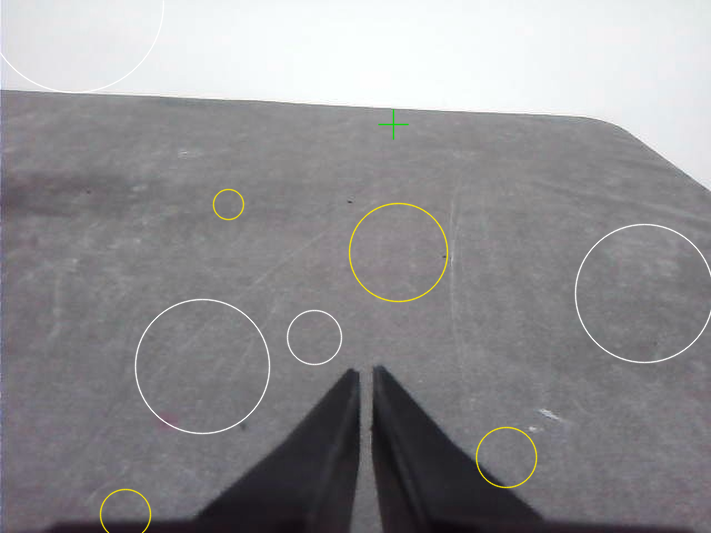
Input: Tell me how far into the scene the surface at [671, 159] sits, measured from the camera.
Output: approx. 747 mm
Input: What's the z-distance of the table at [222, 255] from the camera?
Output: approx. 367 mm
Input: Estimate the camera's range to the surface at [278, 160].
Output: approx. 522 mm
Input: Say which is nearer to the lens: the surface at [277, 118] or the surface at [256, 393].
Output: the surface at [256, 393]
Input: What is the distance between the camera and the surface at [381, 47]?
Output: approx. 653 mm
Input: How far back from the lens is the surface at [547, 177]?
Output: approx. 529 mm
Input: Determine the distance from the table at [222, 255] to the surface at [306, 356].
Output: approx. 121 mm
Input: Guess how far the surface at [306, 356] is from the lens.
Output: approx. 288 mm
